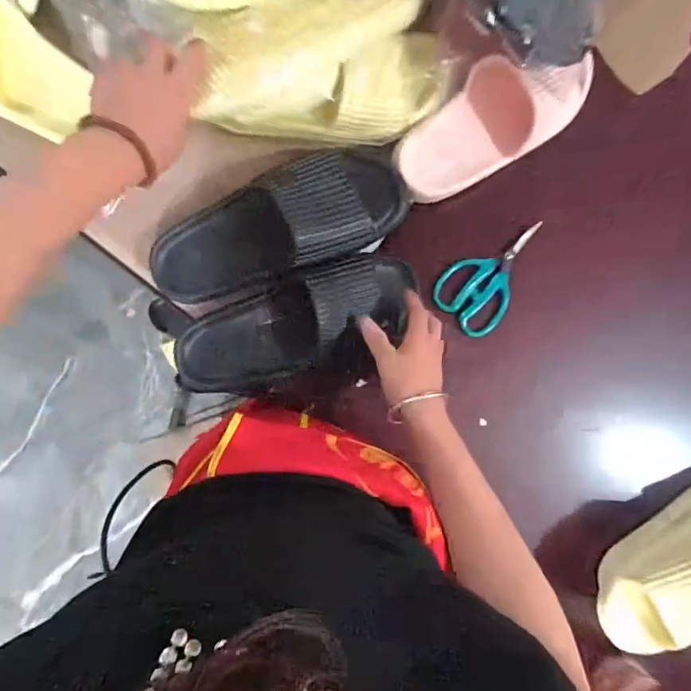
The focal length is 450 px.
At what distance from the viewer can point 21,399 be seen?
1.20m

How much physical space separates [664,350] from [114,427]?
4.384ft

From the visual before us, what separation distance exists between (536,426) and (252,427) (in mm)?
965

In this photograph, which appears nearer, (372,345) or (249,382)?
(372,345)

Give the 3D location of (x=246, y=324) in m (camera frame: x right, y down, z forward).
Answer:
(-0.108, -0.023, 0.485)

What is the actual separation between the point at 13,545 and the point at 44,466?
0.20 metres

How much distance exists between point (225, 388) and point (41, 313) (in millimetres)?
962

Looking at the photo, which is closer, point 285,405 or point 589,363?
point 285,405

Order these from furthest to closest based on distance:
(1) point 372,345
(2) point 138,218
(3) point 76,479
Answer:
(3) point 76,479 > (2) point 138,218 > (1) point 372,345

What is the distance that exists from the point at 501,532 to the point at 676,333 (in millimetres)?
828

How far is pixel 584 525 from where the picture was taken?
1.845 ft

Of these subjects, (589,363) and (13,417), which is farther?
(13,417)

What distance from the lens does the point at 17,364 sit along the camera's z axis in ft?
3.86

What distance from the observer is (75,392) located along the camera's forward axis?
3.865 feet

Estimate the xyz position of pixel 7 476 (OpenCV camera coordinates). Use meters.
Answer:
(-0.854, 0.331, 1.128)

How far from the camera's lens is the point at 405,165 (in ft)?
1.56

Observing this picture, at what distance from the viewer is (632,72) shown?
56.2 centimetres

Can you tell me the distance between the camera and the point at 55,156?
0.31 metres

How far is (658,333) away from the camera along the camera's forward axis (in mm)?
953

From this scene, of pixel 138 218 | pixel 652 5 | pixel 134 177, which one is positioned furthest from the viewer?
pixel 652 5

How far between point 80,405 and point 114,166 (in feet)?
3.41

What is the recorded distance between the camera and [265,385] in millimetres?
499

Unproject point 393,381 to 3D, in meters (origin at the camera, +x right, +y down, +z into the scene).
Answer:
(0.045, 0.033, 0.413)
